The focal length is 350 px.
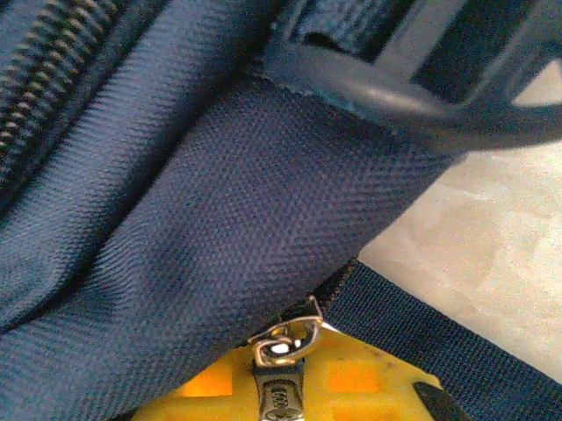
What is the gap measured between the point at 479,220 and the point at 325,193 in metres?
0.072

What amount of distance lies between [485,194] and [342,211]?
0.070 m

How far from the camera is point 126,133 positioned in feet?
0.208

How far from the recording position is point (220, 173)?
0.063 metres

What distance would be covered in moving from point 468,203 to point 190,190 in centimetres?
8.6

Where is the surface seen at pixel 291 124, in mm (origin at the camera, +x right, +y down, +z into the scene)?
(2, -16, 63)

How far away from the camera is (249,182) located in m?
0.062

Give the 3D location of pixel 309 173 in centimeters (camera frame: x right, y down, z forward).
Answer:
(0.5, -0.7, 5.9)

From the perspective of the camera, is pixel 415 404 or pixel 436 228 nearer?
pixel 415 404

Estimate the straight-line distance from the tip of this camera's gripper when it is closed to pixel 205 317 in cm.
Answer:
4.1

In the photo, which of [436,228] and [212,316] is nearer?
[212,316]

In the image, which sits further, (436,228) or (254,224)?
(436,228)

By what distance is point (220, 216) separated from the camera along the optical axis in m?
0.062

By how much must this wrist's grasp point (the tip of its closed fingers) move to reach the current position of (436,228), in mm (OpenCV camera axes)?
(49, -31, 17)

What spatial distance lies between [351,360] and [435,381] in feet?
0.053

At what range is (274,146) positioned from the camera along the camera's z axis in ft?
0.205

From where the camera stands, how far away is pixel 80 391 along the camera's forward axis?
5.5 centimetres

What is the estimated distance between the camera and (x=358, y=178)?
0.186 feet

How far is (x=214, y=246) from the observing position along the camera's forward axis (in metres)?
0.061

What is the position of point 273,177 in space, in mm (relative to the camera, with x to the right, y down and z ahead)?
(-1, -6, 61)

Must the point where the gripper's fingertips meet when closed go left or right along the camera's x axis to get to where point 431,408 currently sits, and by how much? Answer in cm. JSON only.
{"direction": "right", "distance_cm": 2.4}

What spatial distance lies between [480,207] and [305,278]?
7.3cm

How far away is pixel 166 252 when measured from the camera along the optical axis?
2.49 inches
